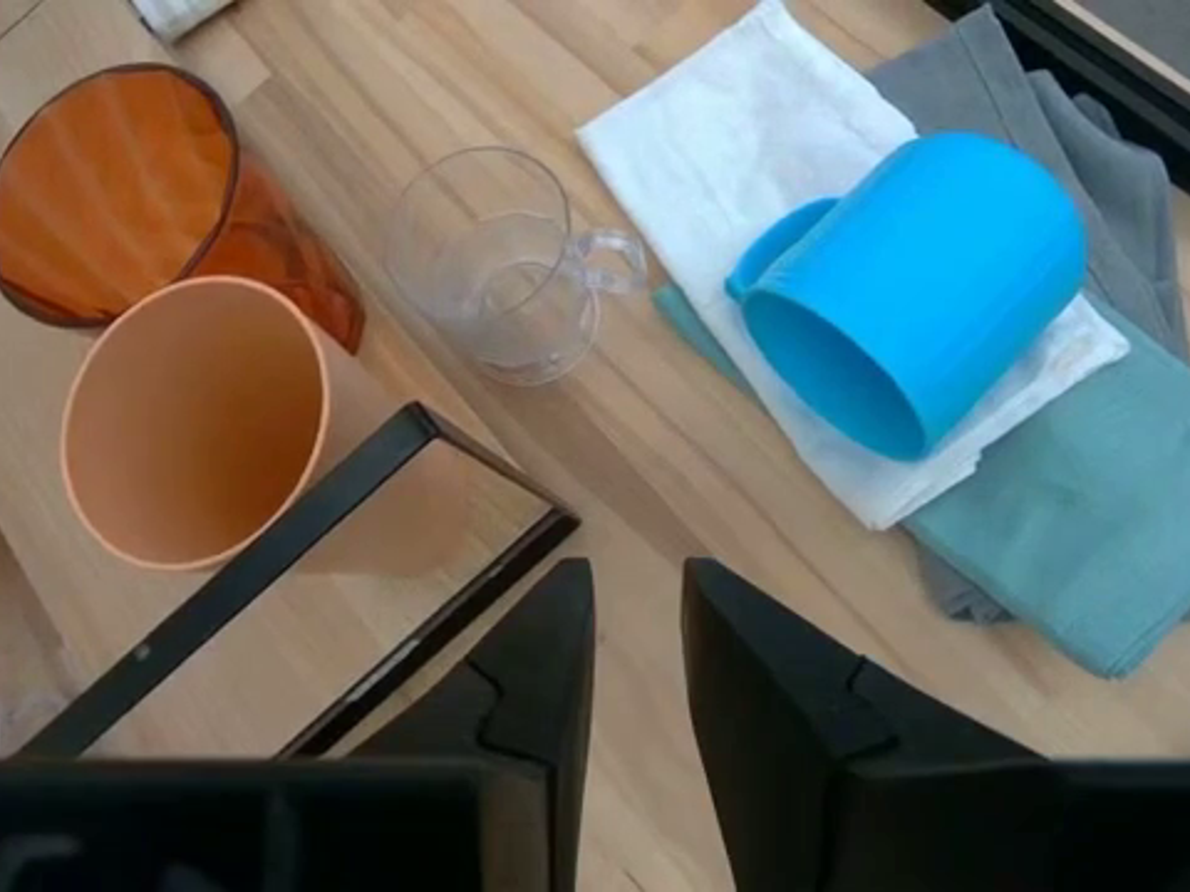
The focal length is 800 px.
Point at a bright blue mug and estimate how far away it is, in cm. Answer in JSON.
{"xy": [913, 286], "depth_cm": 24.7}
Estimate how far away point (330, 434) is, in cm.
19.3
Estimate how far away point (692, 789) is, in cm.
31.5
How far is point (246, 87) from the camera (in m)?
0.443
